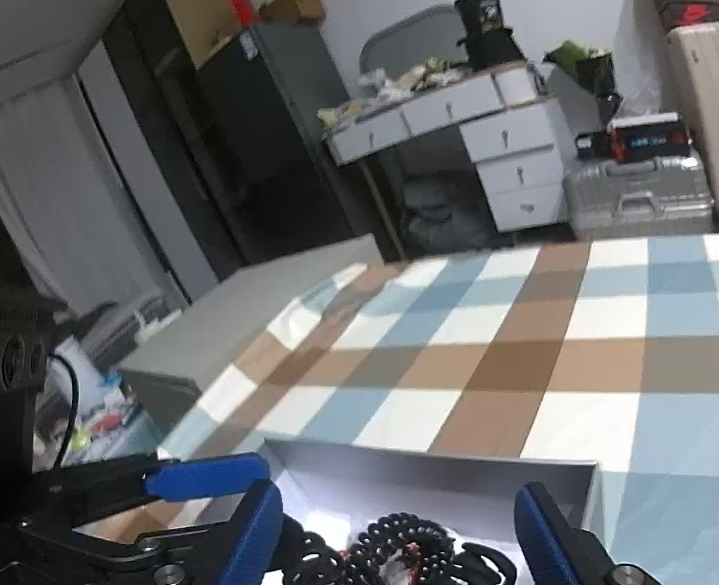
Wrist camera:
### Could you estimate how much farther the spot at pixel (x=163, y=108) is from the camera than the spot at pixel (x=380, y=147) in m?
0.630 meters

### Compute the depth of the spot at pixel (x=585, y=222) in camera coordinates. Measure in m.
1.235 meters

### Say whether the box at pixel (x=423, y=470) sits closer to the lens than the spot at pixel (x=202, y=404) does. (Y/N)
Y

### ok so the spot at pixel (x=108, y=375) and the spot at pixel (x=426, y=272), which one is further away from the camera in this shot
The spot at pixel (x=108, y=375)

